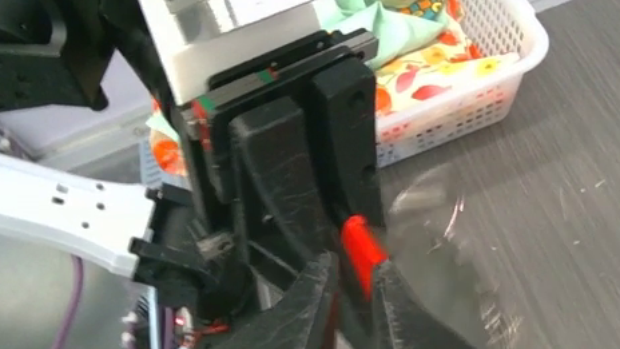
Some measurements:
Query: Along the approach vector, what's the offset from the TCP to the red strip near (364, 238)? A rough figure will do.
Result: ~5 cm.
